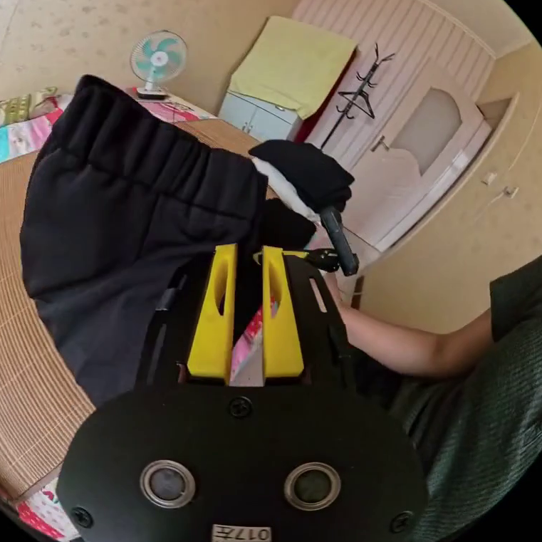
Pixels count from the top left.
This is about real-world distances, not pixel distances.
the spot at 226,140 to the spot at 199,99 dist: 1.4 metres
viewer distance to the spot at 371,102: 1.6 metres
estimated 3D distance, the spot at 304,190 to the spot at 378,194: 2.2 metres
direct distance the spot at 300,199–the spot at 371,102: 2.1 metres
